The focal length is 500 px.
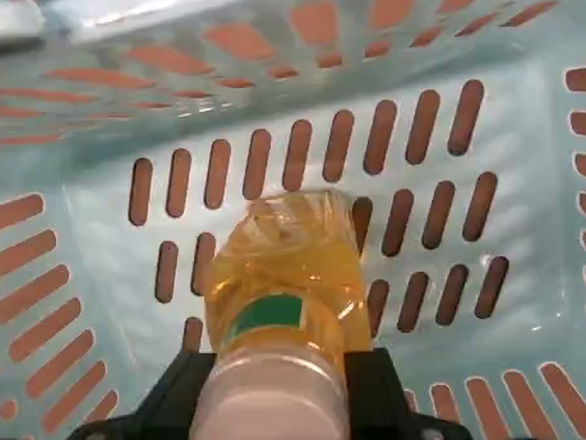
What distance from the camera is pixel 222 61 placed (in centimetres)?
13.9

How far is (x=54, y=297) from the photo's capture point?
0.25m

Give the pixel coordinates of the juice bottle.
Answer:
(290, 287)

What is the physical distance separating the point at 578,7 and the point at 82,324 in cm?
27.5

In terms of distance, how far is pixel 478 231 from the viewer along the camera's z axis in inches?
10.19

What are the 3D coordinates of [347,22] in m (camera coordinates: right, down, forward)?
(0.014, -0.051, 0.126)

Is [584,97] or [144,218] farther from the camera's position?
[144,218]

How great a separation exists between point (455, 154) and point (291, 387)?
0.18 m

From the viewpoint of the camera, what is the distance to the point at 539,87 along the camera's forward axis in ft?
0.76

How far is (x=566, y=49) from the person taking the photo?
208 millimetres

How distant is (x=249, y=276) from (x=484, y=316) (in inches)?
6.39

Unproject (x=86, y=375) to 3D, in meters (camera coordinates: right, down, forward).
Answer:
(-0.109, 0.082, 0.266)

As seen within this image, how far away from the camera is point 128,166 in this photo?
0.872 ft

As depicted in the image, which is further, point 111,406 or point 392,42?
point 111,406

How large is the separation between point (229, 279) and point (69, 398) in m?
0.14

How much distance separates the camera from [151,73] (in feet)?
0.44

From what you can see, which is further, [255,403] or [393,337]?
[393,337]

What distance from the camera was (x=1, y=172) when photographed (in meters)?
0.23
